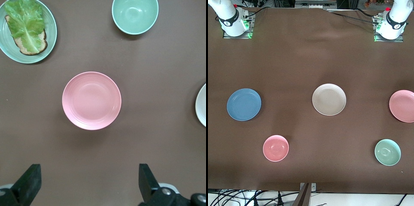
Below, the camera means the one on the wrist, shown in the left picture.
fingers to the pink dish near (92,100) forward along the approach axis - 0.42 metres
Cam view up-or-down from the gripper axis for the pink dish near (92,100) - up
